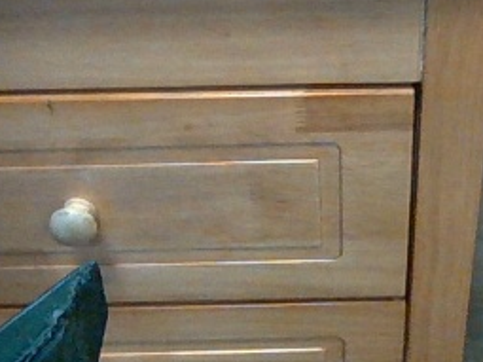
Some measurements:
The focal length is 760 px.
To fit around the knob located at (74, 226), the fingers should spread 2.4cm.
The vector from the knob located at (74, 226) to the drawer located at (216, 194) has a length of 7.6cm.
